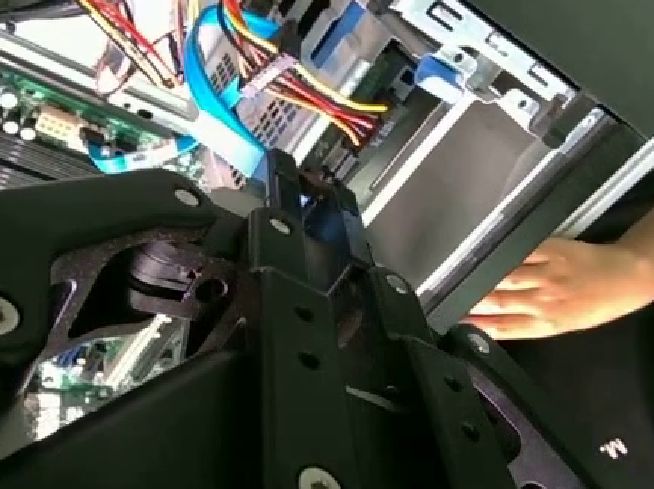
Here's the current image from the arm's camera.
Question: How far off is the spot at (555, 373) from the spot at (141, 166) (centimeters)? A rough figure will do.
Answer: 62 centimeters

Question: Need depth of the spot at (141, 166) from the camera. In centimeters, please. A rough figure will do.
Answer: 29 centimeters

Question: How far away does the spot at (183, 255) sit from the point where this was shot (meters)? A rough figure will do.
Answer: 0.10 meters

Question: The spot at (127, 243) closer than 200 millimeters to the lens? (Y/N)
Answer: Y

